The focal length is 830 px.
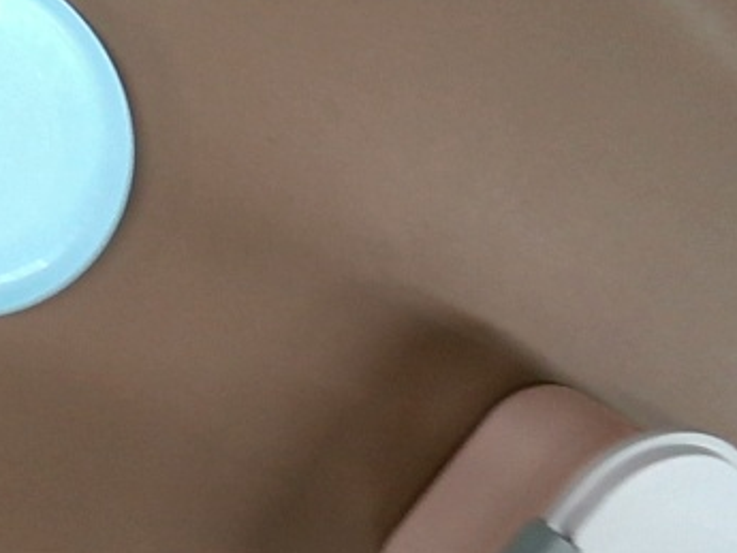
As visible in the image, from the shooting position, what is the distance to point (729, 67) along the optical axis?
1.827ft

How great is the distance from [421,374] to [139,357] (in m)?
0.183

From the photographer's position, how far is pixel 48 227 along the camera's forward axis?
1.451ft

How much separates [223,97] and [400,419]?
0.236 meters

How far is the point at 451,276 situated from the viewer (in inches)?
21.10

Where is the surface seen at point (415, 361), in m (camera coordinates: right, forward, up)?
(0.029, 0.543, -0.056)

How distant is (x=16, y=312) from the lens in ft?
1.492

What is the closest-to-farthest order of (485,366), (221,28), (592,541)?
(592,541)
(221,28)
(485,366)

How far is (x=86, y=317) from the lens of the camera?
46.9 cm

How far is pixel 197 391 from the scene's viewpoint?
1.647 ft

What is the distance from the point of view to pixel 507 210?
0.536 metres

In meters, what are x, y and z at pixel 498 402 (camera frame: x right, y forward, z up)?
(0.087, 0.570, -0.087)

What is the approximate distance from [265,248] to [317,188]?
1.81 inches

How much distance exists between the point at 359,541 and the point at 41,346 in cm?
25.6

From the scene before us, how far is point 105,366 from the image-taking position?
1.575ft

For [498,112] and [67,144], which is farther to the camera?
[498,112]

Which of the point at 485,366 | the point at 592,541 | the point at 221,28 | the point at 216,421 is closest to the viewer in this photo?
the point at 592,541

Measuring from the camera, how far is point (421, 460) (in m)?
0.564

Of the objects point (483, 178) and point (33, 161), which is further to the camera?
point (483, 178)

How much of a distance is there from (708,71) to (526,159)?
0.127 m

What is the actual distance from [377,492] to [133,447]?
0.170 meters

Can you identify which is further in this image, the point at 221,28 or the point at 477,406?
the point at 477,406

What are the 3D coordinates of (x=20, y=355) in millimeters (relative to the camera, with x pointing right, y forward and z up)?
(-203, 462, -46)
